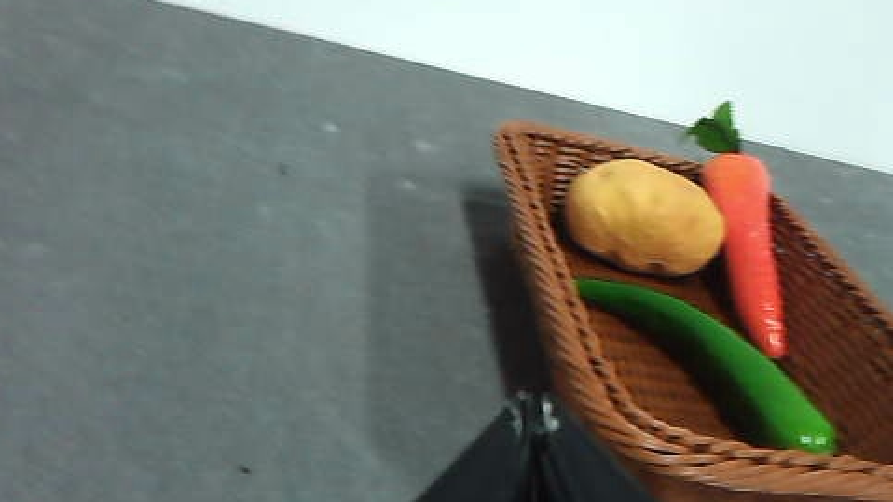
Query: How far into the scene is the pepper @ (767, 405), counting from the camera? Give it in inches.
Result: 14.1
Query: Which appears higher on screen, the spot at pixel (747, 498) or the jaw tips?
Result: the jaw tips
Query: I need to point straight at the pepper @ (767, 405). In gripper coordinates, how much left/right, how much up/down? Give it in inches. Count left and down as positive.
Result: [-3.9, 4.5]
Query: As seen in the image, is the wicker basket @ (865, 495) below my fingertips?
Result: yes
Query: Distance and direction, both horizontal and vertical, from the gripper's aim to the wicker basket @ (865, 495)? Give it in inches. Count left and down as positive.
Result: [-4.4, 4.1]
